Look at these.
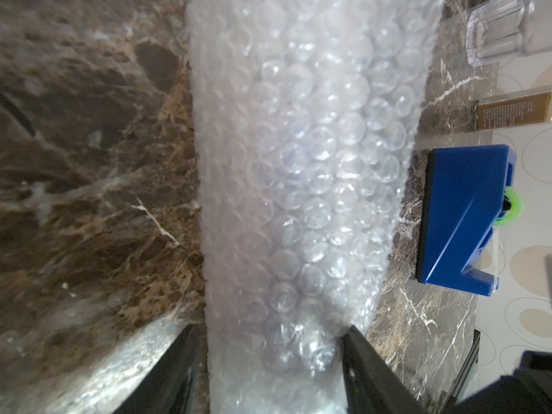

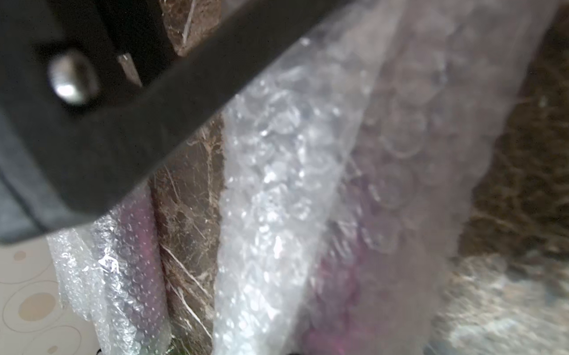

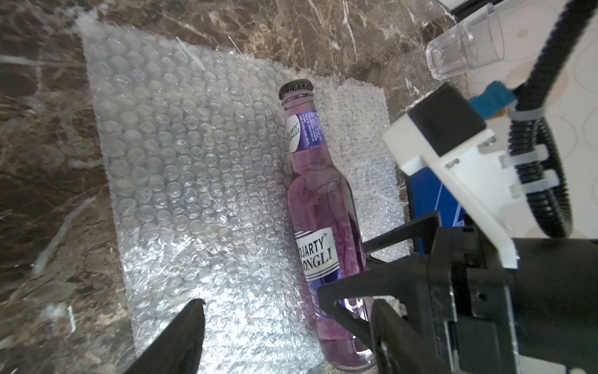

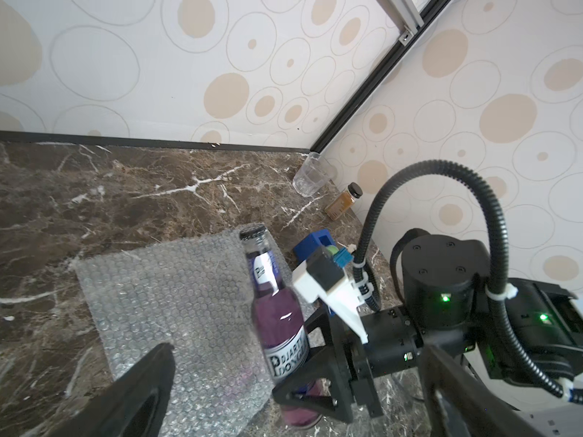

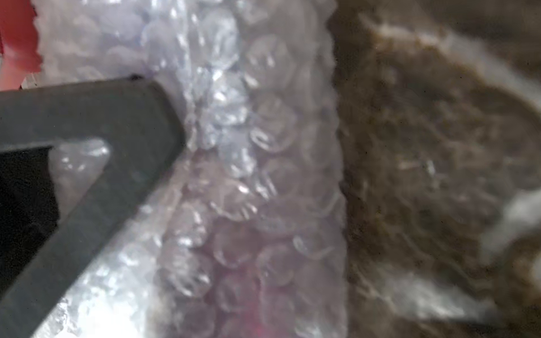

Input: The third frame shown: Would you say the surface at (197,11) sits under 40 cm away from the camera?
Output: Yep.
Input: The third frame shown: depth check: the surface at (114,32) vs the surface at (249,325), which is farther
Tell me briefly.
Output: The surface at (249,325) sits farther back.
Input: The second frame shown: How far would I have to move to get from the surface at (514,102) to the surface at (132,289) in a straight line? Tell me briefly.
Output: It comes to 29.0 cm.
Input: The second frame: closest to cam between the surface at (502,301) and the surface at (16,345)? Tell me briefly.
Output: Should be the surface at (502,301).
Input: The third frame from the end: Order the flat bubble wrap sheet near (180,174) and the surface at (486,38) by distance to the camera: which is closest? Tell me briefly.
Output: The flat bubble wrap sheet near (180,174) sits closer.
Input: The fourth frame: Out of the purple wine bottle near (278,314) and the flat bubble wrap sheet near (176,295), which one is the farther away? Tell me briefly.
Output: The flat bubble wrap sheet, by depth.
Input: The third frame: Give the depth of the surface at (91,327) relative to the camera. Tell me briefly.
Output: I'd say 12.0 cm.
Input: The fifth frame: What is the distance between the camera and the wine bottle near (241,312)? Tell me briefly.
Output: Depth: 8.2 cm.
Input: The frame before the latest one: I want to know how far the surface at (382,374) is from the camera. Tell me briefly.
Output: Its depth is about 24.0 cm.
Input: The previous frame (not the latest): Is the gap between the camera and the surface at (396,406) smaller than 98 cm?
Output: Yep.
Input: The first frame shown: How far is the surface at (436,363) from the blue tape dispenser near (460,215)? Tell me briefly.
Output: Around 27.3 cm.
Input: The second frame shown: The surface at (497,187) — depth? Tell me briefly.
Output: 9.4 cm.
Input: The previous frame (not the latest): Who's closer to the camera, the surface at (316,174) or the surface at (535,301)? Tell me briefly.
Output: The surface at (535,301) sits closer.
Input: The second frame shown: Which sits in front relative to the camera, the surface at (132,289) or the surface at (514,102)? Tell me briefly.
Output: It's the surface at (514,102).
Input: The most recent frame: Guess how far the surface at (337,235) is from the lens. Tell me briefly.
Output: Looks like 9.4 cm.
